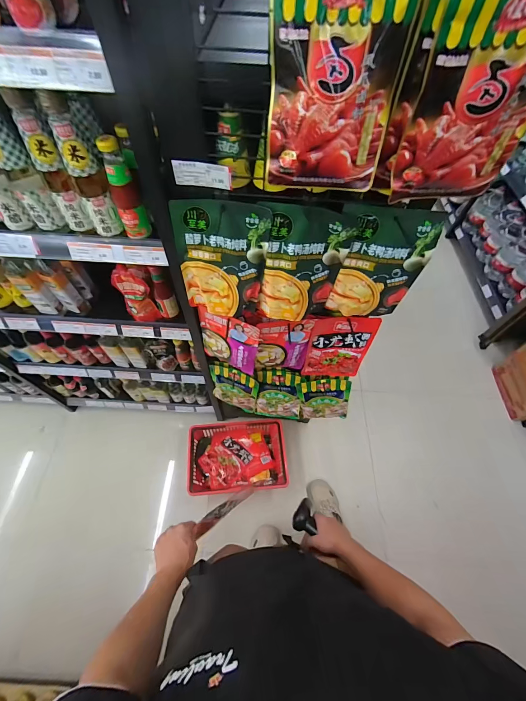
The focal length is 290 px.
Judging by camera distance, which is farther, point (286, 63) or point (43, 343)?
point (43, 343)

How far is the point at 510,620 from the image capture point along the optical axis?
4.710 ft

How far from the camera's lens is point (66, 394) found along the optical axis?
1353mm

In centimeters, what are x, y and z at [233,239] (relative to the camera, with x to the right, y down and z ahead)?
(-5.8, -21.3, 56.3)

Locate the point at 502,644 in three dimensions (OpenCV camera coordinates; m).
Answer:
(1.143, 1.407, 1.420)

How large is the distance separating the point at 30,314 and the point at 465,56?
105.4 cm

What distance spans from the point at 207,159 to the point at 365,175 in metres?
0.239

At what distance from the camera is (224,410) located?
1.474m

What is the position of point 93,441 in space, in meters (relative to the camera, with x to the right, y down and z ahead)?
(-1.034, 0.552, 1.772)

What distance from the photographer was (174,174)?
0.472 metres

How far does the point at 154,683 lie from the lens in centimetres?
22.6

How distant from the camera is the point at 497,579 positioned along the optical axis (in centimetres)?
149.9

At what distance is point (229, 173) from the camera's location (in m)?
0.463

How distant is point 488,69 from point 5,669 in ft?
7.251

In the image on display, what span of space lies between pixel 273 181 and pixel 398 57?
0.180 m

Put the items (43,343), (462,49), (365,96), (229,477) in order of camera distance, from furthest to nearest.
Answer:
(229,477) > (43,343) > (365,96) > (462,49)

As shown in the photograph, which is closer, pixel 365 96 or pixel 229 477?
pixel 365 96

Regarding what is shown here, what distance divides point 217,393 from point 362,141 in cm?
93.7

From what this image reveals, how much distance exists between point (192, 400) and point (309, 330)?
32.81 inches

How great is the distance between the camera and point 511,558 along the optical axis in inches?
57.64

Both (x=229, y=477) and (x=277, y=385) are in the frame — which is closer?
(x=277, y=385)

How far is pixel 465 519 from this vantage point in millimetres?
1671

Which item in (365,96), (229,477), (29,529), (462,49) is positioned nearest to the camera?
(462,49)
